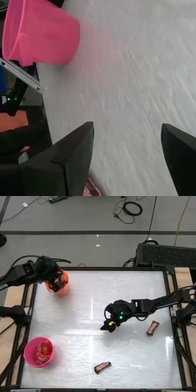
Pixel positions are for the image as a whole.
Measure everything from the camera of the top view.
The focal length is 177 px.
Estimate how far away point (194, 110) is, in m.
0.18
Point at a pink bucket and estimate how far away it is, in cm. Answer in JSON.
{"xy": [41, 33], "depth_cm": 30.6}
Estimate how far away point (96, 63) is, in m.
0.32
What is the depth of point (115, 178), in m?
0.26
